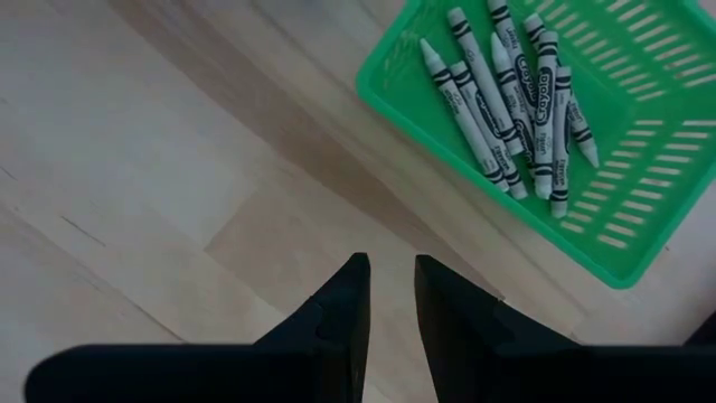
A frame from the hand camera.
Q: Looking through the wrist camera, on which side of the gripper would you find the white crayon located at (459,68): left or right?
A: right
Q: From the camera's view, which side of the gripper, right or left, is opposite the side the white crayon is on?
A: left
